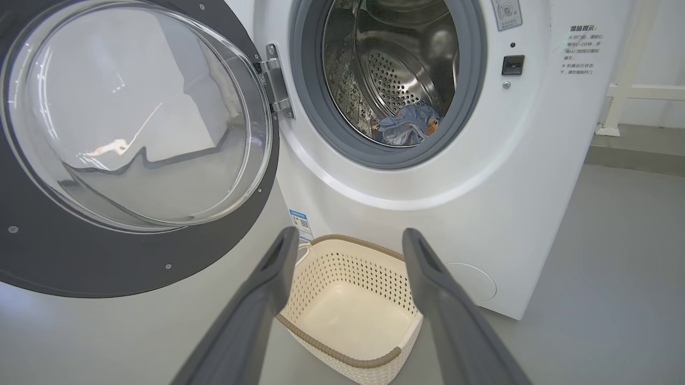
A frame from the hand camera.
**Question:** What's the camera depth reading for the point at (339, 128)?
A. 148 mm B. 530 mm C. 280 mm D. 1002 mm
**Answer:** B

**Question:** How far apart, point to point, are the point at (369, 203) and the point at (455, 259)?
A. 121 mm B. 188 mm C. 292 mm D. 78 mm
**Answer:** B

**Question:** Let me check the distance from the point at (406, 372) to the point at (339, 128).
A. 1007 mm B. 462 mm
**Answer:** B

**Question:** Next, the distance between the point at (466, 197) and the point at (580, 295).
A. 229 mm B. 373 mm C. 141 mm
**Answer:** B

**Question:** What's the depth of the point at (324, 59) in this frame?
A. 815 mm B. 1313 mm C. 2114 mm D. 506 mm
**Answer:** D

